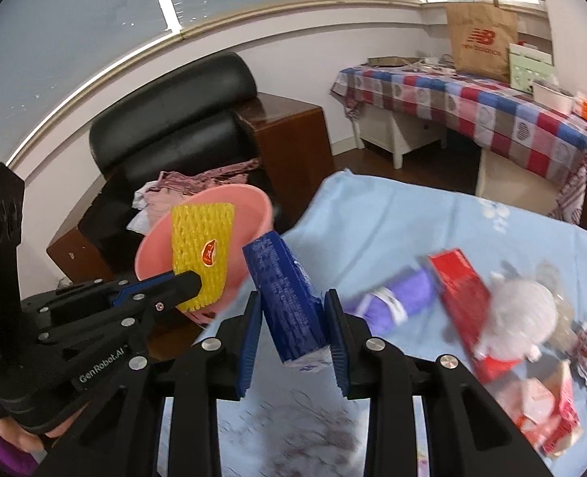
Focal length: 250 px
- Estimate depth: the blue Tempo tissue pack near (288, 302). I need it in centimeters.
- 11.5 cm
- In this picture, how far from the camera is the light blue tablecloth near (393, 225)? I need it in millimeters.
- 295 mm
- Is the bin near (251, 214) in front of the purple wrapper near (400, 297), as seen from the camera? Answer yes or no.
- No
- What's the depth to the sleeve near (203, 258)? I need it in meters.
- 0.168 m
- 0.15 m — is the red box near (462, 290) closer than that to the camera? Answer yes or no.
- No
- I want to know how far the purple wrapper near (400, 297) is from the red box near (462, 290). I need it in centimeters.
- 6.1 cm
